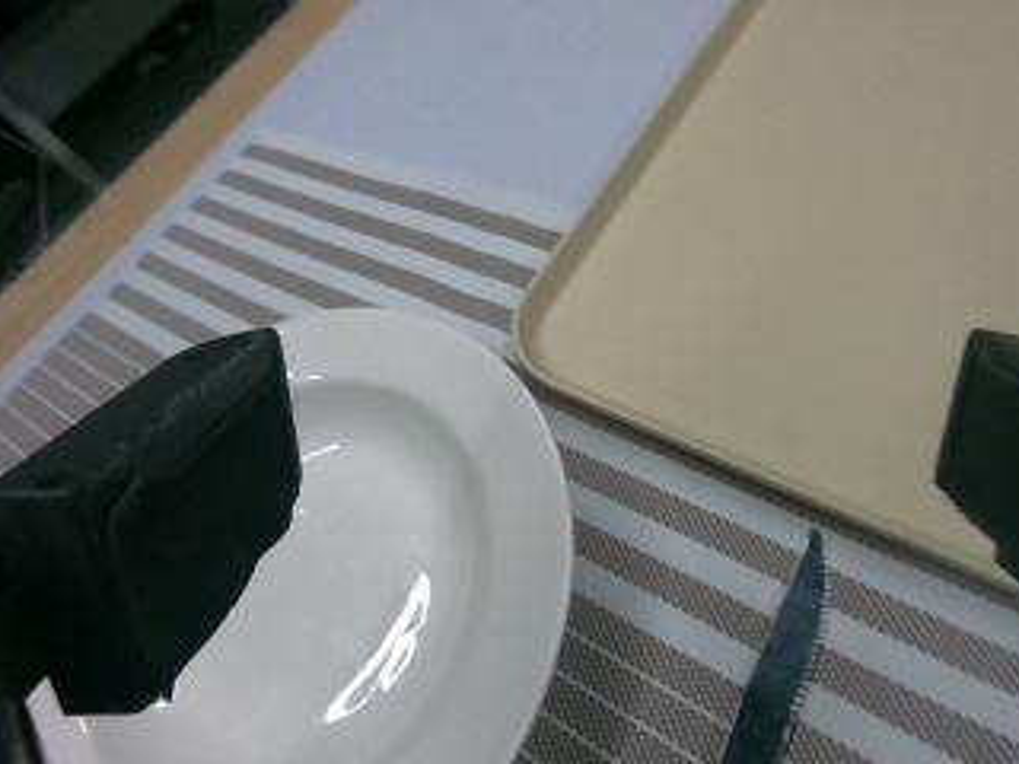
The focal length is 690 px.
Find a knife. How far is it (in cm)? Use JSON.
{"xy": [778, 670], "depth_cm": 20.4}
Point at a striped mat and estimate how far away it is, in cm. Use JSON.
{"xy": [660, 539], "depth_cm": 23.6}
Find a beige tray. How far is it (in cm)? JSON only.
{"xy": [912, 240], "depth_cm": 27.1}
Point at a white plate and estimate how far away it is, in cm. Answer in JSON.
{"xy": [421, 558], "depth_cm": 24.9}
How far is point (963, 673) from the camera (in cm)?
19.4
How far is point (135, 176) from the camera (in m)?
0.445
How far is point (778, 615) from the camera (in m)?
0.211
